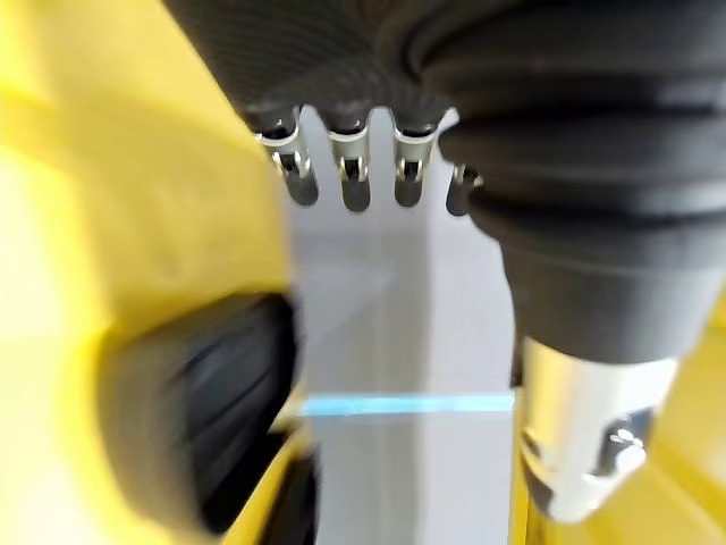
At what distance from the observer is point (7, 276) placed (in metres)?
0.15

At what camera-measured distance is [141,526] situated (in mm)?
212

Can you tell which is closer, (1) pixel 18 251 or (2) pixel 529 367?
(2) pixel 529 367

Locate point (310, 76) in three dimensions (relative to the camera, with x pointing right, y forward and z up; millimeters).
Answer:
(-12, 73, 44)

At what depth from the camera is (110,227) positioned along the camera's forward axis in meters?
0.21

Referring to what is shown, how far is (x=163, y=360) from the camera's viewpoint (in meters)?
0.20

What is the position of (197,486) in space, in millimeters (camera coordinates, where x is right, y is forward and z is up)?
(-113, 233, -126)

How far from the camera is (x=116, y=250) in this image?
0.703 ft

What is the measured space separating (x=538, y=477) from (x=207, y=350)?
8.64 inches

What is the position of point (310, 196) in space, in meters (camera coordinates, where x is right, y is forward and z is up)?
(-0.032, 0.189, 0.051)

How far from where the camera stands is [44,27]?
6.49 inches

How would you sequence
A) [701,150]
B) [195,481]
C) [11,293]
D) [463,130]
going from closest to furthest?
1. [701,150]
2. [463,130]
3. [11,293]
4. [195,481]

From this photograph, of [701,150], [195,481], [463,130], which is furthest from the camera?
[195,481]

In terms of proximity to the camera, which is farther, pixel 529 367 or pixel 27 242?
pixel 27 242

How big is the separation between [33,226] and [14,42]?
0.08m

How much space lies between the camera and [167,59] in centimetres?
27.2

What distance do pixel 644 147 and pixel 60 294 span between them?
0.753 feet

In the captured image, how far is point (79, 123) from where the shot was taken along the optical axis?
18.9 cm

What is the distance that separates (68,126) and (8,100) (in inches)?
1.27

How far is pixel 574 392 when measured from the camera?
0.223 ft

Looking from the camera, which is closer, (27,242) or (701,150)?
(701,150)

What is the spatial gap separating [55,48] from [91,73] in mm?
25
